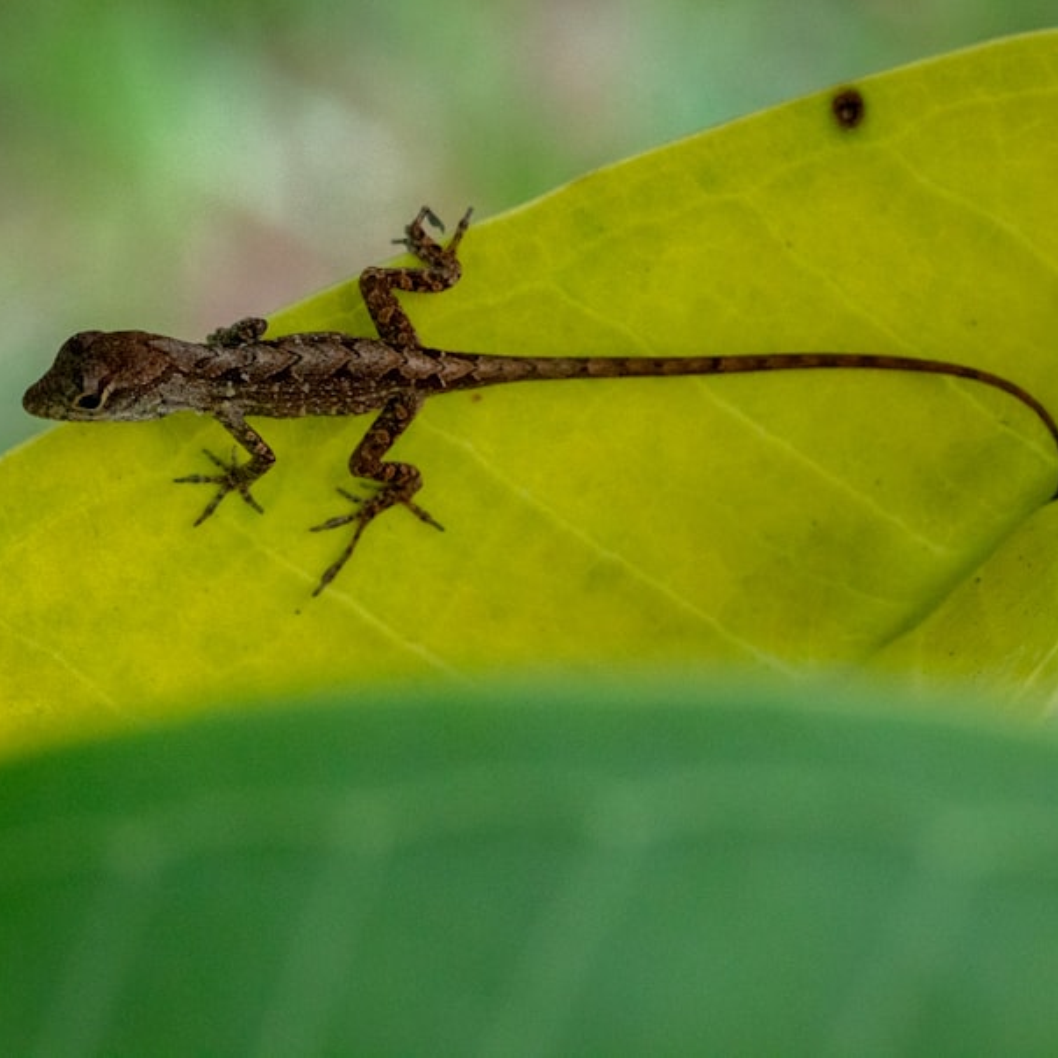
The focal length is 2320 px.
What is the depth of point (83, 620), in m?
0.13
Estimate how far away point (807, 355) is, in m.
0.15
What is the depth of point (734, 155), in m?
0.14
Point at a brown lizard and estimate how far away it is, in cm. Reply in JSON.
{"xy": [369, 385], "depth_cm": 22.0}
